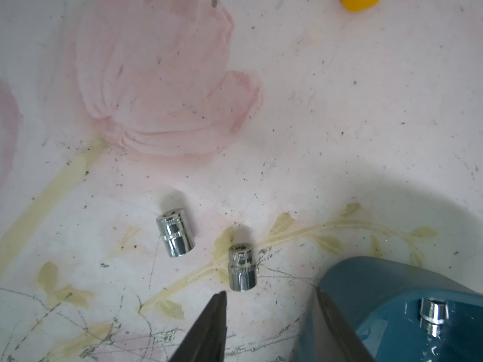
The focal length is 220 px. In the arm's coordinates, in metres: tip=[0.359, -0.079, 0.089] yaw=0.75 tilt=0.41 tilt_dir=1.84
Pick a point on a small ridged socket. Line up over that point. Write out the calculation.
Small ridged socket: at (243, 276)
Spot straight below the gripper: (253, 247)
Error right in the picture ≈ -0.008 m
Error up in the picture ≈ -0.016 m
Picture right, in the arm's axes = (cos(yaw), sin(yaw)) = (cos(0.75), sin(0.75)) = (0.732, 0.682)
Picture up, in the arm's axes = (-sin(yaw), cos(yaw)) = (-0.682, 0.732)
Move = error right × picture right + error up × picture up = -0.008 × (0.732, 0.682) + (-0.016) × (-0.682, 0.732) = (0.005, -0.017) m
Target = tip + move = (0.359, -0.079) + (0.005, -0.017) = (0.364, -0.096) m
Distance to move = √(0.005² + (-0.017)²) = 0.018 m
Lined up before moving (within 0.02 m)? 0.018 < 0.02, so yes
